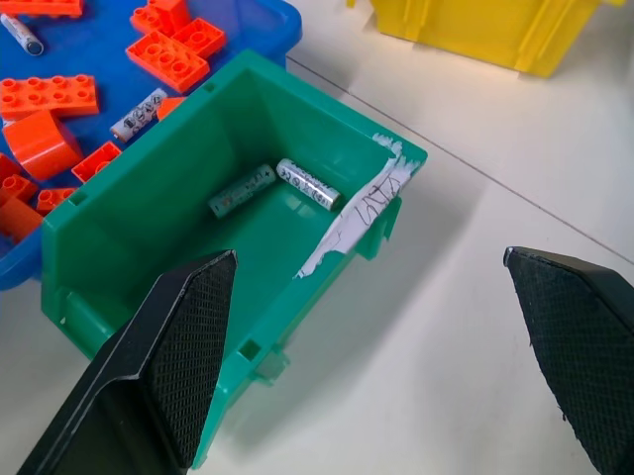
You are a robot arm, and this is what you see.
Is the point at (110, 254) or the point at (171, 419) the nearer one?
The point at (171, 419)
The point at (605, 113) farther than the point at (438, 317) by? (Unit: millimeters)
70 millimeters
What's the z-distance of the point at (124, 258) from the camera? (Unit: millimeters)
213 millimeters
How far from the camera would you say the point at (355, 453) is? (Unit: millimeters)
204 millimeters
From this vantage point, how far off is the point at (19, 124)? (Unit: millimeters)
252 millimeters
